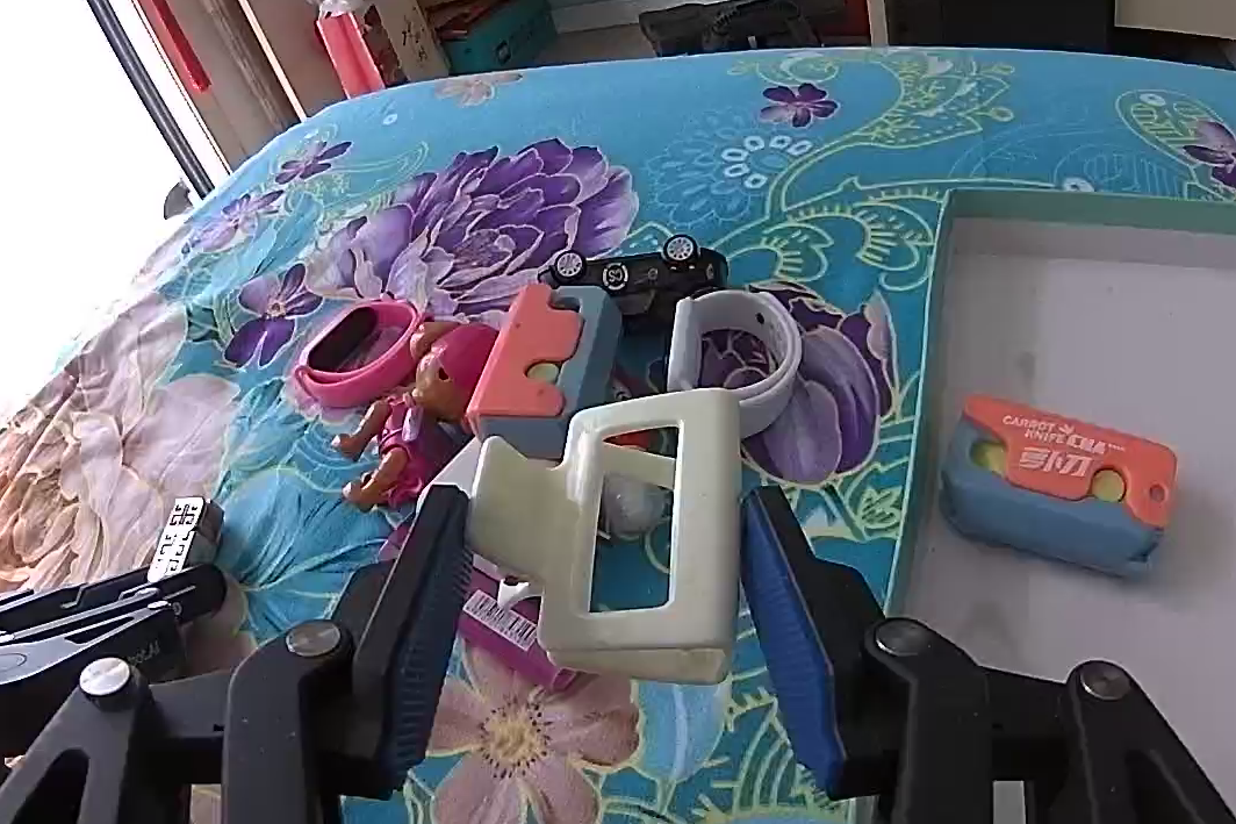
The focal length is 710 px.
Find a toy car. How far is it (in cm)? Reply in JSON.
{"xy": [644, 280], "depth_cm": 26.7}
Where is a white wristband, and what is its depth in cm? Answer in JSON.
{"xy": [753, 312], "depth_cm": 25.9}
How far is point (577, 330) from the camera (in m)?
0.240
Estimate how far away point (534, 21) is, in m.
1.707
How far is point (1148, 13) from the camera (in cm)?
89.3
